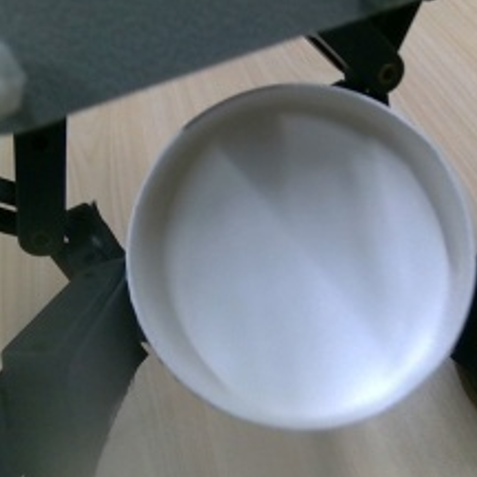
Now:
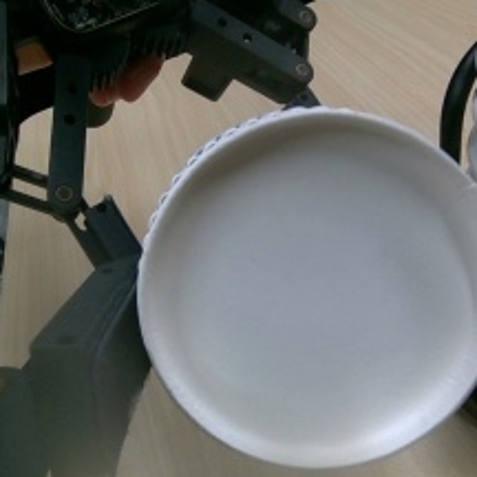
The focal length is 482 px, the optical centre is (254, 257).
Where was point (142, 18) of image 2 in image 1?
out of view
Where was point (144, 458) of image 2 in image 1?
[143, 423]
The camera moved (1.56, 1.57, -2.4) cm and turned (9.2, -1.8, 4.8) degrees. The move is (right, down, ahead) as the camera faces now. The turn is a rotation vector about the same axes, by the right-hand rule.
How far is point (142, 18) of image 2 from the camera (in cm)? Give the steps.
In image 1: out of view, so can't triangulate
Estimated depth ≈ 15.6 cm
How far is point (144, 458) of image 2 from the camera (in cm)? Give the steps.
In image 1: (143, 423)
Lens distortion: small
Corrected for the turn = (143, 423) rotated by (-9.2, 1.8, -4.8) degrees = (170, 523)
Disparity in y = 523 − 458 = 65 px
Pixels from centre = 523 − 257 = 266 px
Depth = (focal length × move down − pixels from centre × move ahead) ÷ disparity = (482 × 1.57 − 266 × (-2.4)) ÷ 65 = (756.74 − (-638.4)) ÷ 65 = 1395.14 ÷ 65 = 21.5 cm
